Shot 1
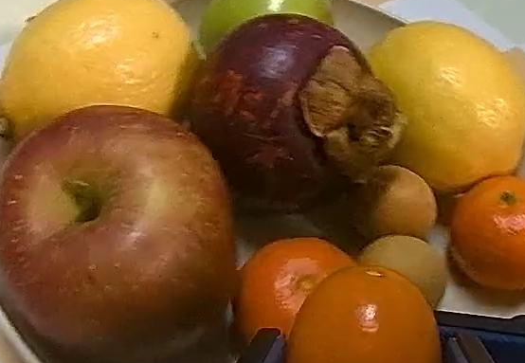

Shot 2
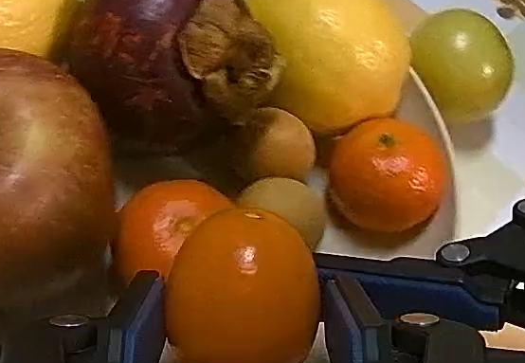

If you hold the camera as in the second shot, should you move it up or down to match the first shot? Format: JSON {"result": "up"}
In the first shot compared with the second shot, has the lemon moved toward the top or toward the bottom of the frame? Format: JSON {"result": "toward the bottom"}
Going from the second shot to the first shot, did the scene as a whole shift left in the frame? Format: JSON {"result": "no"}
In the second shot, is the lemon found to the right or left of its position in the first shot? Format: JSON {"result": "left"}
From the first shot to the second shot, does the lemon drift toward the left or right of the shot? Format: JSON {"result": "left"}
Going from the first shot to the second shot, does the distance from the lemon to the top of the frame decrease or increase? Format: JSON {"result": "decrease"}
